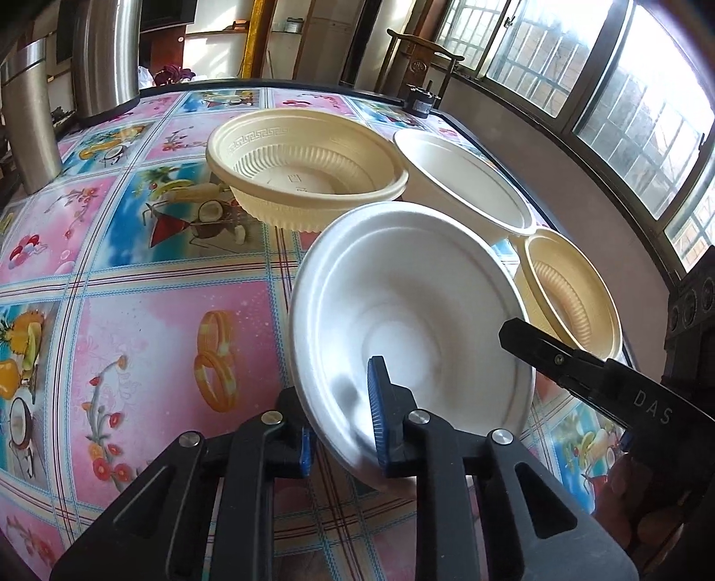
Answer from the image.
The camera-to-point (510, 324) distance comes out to 12.7 cm.
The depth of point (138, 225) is 15.6 cm.
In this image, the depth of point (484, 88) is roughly 98.8 cm.
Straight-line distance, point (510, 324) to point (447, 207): 8.6 cm.
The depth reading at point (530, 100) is 88.1 cm.
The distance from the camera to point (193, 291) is 14.0 cm.
